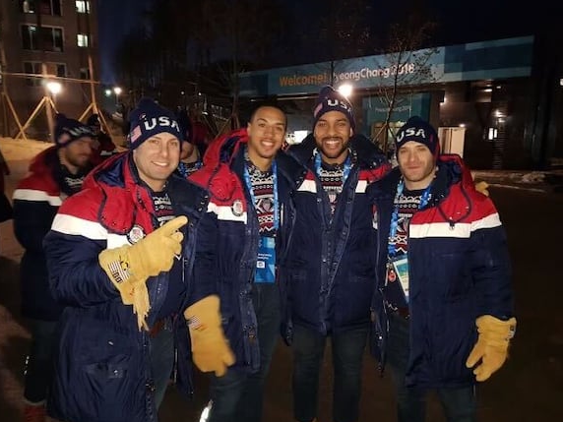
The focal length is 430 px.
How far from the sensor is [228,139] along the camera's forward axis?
2.97m

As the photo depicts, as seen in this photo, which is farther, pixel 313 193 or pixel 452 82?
pixel 452 82

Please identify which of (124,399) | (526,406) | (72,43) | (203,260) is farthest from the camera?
(72,43)

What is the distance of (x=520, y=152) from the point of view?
64.8 ft

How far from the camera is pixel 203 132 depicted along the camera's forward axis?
18.2 feet

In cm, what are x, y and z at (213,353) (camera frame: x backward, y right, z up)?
(-251, -40, -83)

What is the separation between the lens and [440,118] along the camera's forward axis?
69.2 feet

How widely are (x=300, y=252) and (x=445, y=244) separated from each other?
36.5 inches

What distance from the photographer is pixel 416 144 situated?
8.42 feet

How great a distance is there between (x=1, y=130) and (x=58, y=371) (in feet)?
90.6

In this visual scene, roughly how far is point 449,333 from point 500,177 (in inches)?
691

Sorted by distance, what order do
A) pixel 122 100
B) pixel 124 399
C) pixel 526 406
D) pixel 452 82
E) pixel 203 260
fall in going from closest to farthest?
pixel 124 399 → pixel 203 260 → pixel 526 406 → pixel 452 82 → pixel 122 100

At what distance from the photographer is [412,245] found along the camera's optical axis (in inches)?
97.8

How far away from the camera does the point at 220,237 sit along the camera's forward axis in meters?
2.61

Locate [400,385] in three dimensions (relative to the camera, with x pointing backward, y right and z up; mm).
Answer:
(-2701, 741, -1088)

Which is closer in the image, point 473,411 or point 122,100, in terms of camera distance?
point 473,411

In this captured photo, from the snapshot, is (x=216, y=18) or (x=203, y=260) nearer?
(x=203, y=260)

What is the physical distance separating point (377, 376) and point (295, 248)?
6.01ft

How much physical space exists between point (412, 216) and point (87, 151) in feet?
7.95

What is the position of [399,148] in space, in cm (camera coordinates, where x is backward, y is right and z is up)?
(-263, 71, 38)

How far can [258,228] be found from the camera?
2.70 m

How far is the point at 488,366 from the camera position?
8.05 ft

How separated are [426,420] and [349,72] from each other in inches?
780
